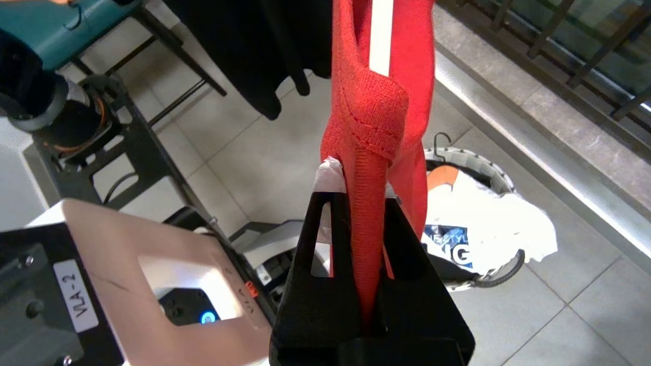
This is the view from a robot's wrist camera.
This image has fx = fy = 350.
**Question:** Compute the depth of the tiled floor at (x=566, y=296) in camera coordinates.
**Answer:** 99.0 centimeters.

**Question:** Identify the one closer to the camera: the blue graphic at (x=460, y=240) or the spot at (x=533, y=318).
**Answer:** The blue graphic at (x=460, y=240).

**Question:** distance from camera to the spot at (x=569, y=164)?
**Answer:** 96.8 centimeters.

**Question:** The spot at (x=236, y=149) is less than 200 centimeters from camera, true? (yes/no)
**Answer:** Yes.

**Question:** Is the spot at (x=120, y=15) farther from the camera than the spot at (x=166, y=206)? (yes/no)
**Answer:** Yes.

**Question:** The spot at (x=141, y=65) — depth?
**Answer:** 160.4 centimeters.

